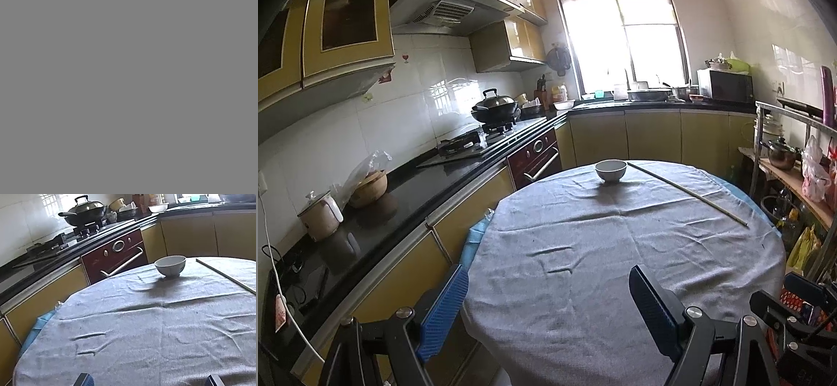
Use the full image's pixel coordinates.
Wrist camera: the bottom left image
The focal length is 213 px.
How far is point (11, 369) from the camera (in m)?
0.58
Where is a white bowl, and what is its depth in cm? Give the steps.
Position in the image: (170, 266)
Edge pixels: (155, 267), (185, 266)
Size in the image = √((185 − 155)² + (267 − 266)²) = 30 px
Physical size ≈ 10.3 cm
Distance = focal length × physical size ÷ size in the image = 213 × 10.3 ÷ 30 = 73.1 cm
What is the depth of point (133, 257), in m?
1.19
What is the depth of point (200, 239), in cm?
150.6
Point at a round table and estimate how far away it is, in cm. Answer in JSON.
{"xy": [178, 353], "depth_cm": 41.0}
